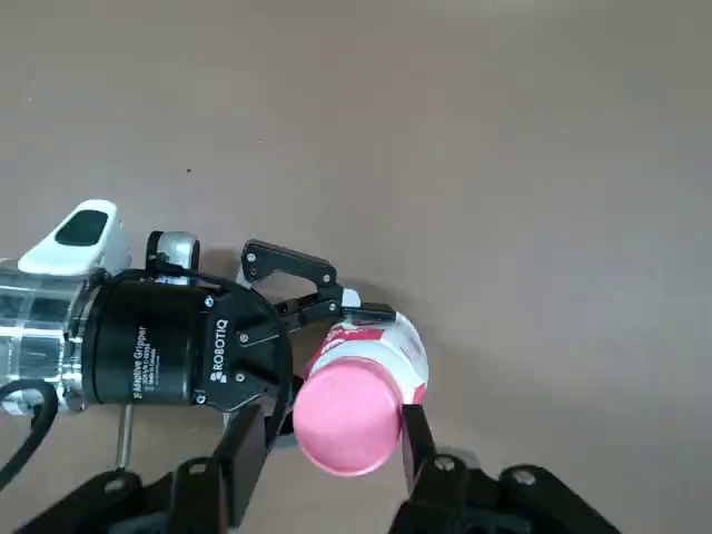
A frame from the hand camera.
[request] How should I move — left/right, up/down — so the gripper aims at the bottle?
[reply] Right: 1.2 centimetres; up: 1.5 centimetres
[request] Along the line the hand is pointing, how far ahead of the fingertips does the bottle lie?
[reply] Roughly 0.9 centimetres
[request] The pink cap — how much sideways and how much up or down to line up?
[reply] Right: 0.5 centimetres; up: 0.3 centimetres
